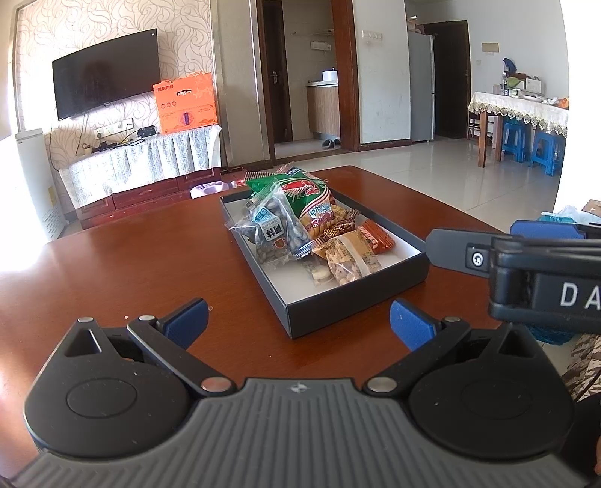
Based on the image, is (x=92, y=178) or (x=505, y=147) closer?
(x=92, y=178)

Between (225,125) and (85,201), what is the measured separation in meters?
1.34

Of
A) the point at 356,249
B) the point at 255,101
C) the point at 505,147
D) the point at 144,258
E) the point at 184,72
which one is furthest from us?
the point at 505,147

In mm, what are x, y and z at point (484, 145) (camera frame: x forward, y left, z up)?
(2299, -1879, 915)

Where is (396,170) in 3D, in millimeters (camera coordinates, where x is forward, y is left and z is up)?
(2294, -843, 563)

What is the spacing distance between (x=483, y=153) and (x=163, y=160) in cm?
290.2

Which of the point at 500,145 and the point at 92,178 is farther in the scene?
the point at 500,145

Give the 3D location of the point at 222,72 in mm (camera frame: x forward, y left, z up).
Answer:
(2048, 653, 1392)

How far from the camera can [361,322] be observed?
263 millimetres

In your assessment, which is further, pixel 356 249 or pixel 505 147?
pixel 505 147

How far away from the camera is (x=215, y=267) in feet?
1.14

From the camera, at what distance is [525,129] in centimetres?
265.9

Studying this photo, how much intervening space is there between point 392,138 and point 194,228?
3231 mm

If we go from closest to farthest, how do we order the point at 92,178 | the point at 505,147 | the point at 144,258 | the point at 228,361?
the point at 228,361
the point at 144,258
the point at 92,178
the point at 505,147

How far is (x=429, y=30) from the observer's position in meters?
3.77

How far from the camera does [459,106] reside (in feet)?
12.76

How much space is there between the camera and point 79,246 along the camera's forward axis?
43.0 centimetres

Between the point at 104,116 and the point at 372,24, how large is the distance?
2.88 metres

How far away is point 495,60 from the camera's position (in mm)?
3041

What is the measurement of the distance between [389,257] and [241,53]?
7.922ft

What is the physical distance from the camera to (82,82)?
1.50 metres

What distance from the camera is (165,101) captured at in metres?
1.62

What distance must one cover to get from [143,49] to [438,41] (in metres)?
4.77
